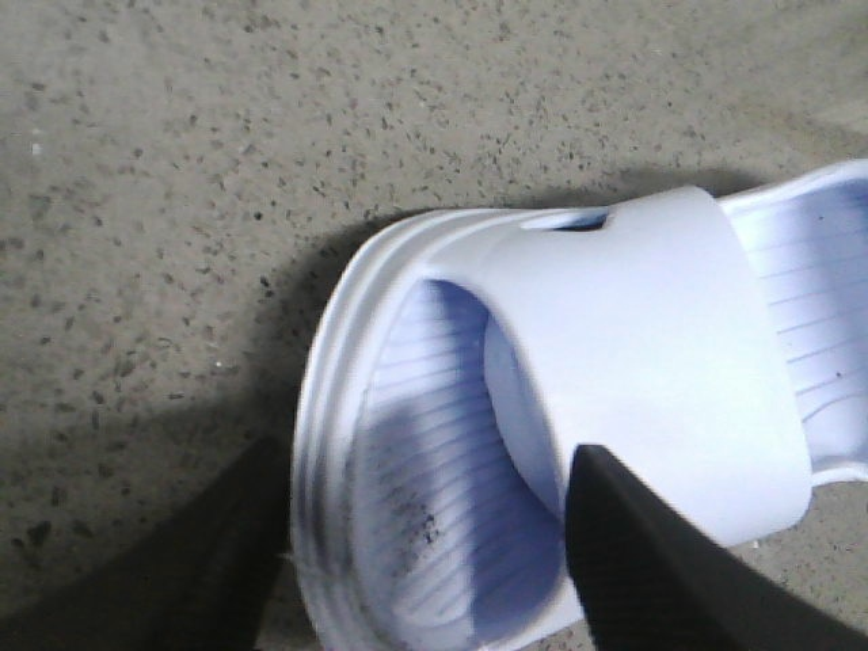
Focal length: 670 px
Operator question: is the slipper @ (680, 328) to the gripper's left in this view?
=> No.
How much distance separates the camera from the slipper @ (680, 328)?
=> 15.6 cm.
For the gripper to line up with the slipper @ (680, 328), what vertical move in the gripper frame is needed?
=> Up: 1.0 cm.
